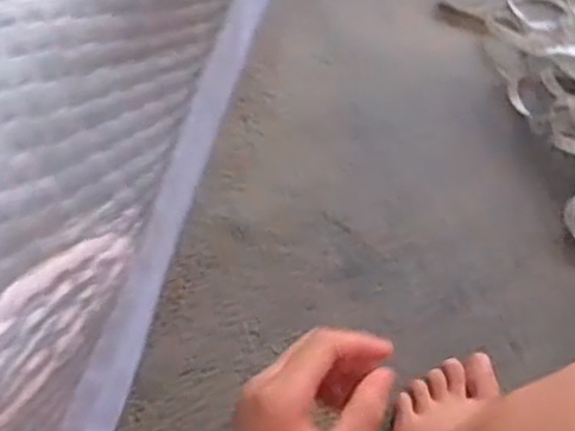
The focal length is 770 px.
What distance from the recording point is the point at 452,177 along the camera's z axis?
2.194 ft

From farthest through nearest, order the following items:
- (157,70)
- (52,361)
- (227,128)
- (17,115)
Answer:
(227,128)
(157,70)
(52,361)
(17,115)

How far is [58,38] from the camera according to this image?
267mm

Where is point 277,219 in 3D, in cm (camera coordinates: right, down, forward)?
(-0.7, 0.2, 66.0)

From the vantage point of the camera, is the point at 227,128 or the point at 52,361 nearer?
the point at 52,361

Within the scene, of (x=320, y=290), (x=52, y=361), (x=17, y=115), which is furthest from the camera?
(x=320, y=290)

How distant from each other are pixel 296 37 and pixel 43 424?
537mm

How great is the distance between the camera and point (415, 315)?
626 mm

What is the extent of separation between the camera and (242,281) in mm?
634

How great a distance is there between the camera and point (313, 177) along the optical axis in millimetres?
681

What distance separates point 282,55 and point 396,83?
0.12m

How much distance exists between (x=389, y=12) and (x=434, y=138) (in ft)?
0.58

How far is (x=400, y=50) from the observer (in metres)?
0.75

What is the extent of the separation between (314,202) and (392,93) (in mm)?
138

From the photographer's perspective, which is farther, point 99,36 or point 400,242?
point 400,242

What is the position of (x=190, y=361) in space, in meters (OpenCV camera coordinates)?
(-0.072, 0.109, 0.602)

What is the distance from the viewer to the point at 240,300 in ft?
2.06

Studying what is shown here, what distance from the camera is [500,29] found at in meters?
0.75

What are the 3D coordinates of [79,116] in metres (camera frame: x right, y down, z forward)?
(-0.074, -0.036, 0.280)

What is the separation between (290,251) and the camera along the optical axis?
650mm

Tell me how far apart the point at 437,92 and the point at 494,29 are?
0.10 meters

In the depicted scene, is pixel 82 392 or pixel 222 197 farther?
pixel 222 197

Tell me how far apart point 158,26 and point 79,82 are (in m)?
0.06
